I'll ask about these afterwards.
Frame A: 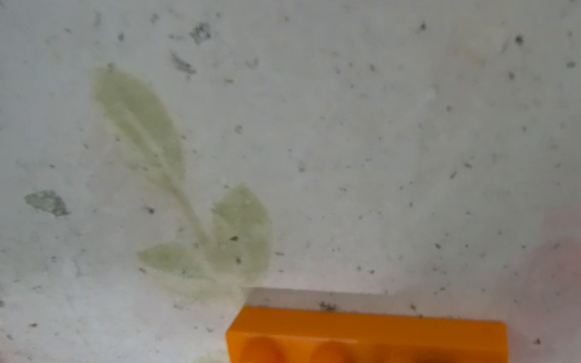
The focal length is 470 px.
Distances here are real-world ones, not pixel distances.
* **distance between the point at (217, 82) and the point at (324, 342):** 0.056 meters
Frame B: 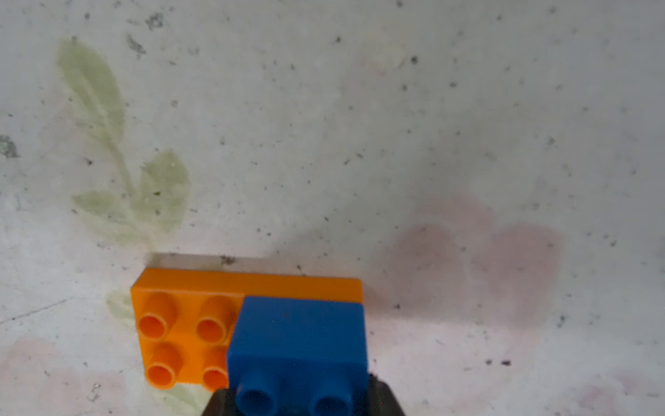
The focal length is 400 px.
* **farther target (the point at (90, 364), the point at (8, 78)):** the point at (90, 364)
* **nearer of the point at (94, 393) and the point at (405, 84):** the point at (405, 84)
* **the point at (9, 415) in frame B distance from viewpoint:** 0.141 meters
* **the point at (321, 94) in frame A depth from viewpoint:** 0.096 meters
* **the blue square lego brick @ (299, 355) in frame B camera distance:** 0.088 meters
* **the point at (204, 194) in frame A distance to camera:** 0.113 meters
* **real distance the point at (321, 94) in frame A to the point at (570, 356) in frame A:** 0.079 meters
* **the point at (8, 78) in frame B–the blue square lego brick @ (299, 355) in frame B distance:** 0.097 meters
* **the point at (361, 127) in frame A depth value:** 0.095 meters
